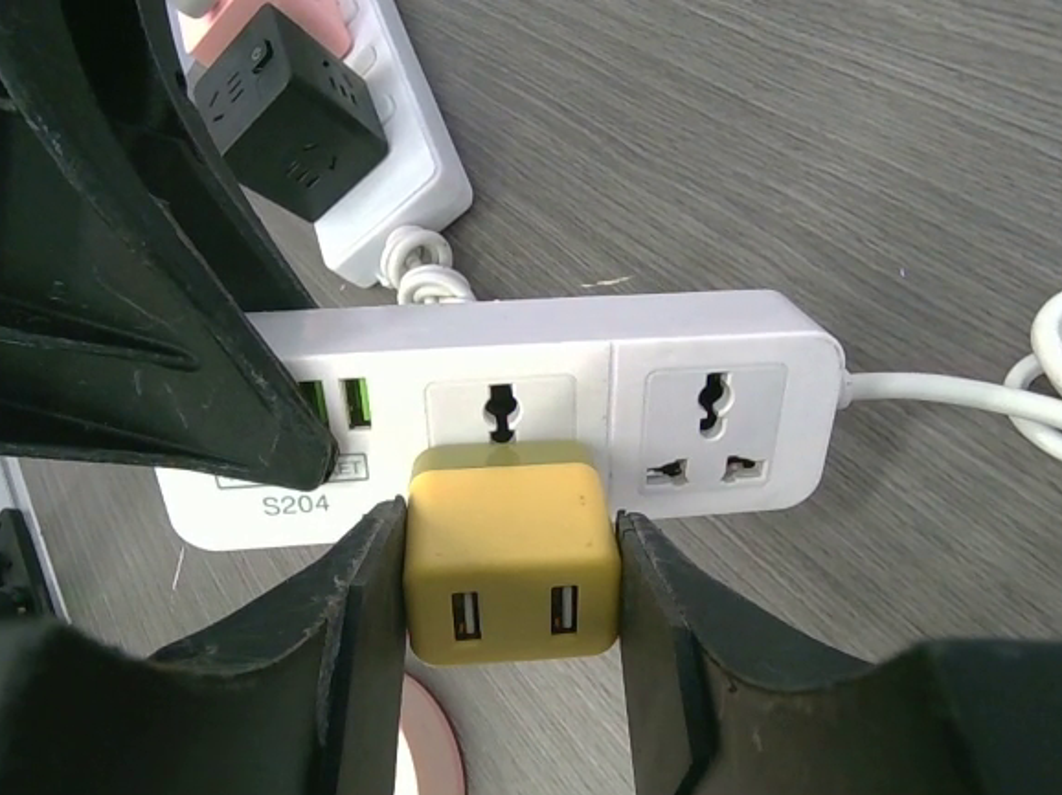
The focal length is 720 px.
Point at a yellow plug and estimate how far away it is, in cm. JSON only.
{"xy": [513, 559], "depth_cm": 12.8}
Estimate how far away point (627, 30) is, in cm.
32.3
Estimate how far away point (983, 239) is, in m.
0.228
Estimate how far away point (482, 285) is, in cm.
33.6
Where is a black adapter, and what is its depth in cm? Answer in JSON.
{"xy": [293, 120], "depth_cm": 31.0}
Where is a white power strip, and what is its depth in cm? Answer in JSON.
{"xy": [700, 395], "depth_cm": 16.4}
